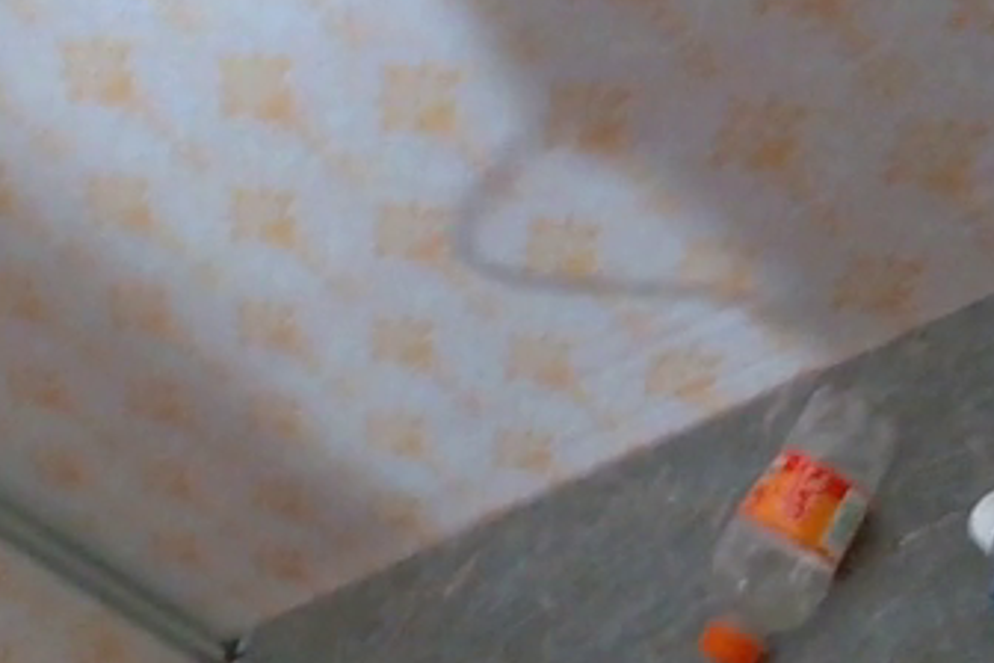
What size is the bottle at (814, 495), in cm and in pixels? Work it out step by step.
True size: about 15.6 cm
Edge pixels: (715, 662), (872, 400)
Apparent size = sqrt((872 - 715)^2 + (662 - 400)^2) = 305 px
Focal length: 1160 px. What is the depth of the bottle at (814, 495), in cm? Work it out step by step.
Distance = focal length * true size / apparent size = 1160 * 15.6 / 305 = 59.3 cm
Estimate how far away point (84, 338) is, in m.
0.826
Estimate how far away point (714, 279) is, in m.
0.699
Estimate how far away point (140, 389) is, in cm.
85.6
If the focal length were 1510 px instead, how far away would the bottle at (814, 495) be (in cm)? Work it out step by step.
Distance = focal length * true size / apparent size = 1510 * 15.6 / 305 = 77.2 cm
